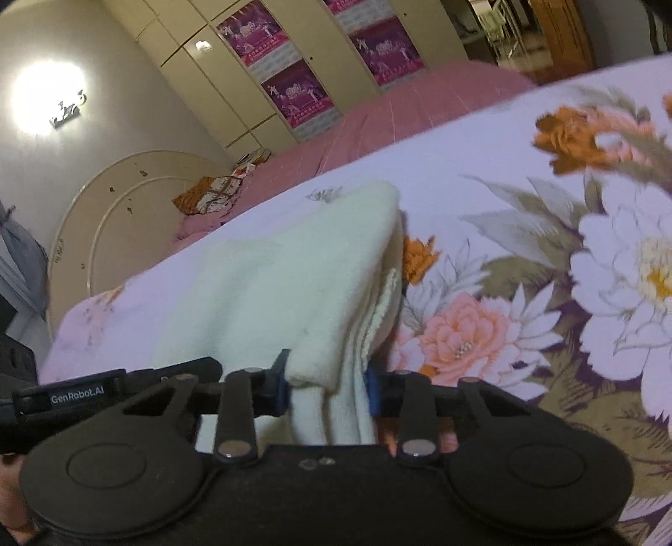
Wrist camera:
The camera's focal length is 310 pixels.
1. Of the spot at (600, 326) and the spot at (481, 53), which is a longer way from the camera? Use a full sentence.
Between the spot at (600, 326) and the spot at (481, 53), the object deeper in the scene is the spot at (481, 53).
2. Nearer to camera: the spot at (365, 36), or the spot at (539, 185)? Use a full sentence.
Comparing how far the spot at (365, 36) and the spot at (539, 185) are from the camera, the nearer is the spot at (539, 185).
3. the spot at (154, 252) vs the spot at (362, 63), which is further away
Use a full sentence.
From the camera's viewpoint, the farther of the spot at (154, 252) and the spot at (362, 63) is the spot at (362, 63).
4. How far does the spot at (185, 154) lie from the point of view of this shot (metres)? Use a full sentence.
From the viewpoint of this photo, the spot at (185, 154) is 1.87 m away.
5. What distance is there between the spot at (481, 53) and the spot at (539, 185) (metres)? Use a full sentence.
The distance separating the spot at (481, 53) and the spot at (539, 185) is roughly 2.73 m.
